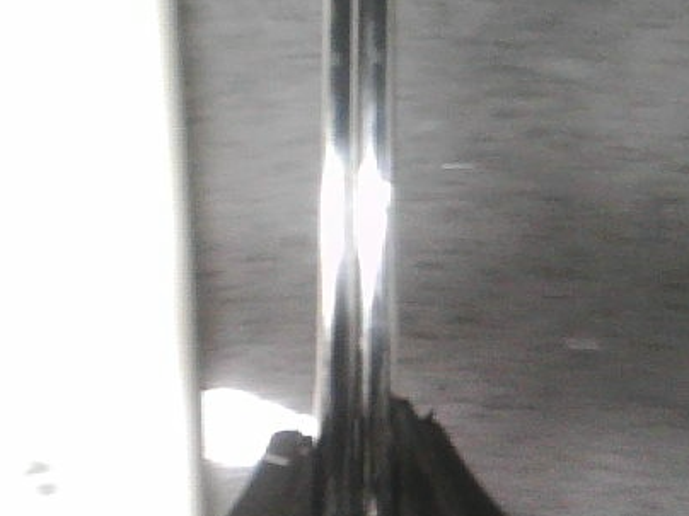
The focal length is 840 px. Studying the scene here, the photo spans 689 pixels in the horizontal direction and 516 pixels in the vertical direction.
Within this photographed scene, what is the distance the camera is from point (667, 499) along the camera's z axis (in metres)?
0.212

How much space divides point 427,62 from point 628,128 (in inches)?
2.07

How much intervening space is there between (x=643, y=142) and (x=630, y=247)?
26mm

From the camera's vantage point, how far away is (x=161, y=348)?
0.213 metres

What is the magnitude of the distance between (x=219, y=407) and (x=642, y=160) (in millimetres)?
123

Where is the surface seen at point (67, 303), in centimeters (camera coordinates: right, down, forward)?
(-7.0, 1.2, 21.4)

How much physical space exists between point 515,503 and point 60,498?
0.116m

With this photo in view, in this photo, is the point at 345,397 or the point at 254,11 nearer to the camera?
the point at 345,397

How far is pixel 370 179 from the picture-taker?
14.2 cm

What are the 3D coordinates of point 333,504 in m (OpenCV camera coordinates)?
(-0.001, 0.032, 0.109)

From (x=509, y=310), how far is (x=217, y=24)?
10.3 cm

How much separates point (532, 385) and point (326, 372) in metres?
0.106

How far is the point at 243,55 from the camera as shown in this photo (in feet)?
0.697

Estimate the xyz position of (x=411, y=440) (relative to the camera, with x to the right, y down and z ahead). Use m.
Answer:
(0.009, 0.023, 0.106)

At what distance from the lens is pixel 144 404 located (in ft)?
0.701

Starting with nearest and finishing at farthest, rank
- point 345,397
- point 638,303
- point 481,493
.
point 481,493 < point 345,397 < point 638,303

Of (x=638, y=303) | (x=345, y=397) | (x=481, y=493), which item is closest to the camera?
(x=481, y=493)

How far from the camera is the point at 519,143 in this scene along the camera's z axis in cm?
21.1

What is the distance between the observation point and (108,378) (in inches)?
8.42

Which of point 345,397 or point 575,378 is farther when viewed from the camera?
point 575,378

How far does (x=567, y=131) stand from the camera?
21.1 centimetres

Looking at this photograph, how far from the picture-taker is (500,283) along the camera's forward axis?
8.36 inches

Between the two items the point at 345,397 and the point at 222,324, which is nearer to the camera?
the point at 345,397
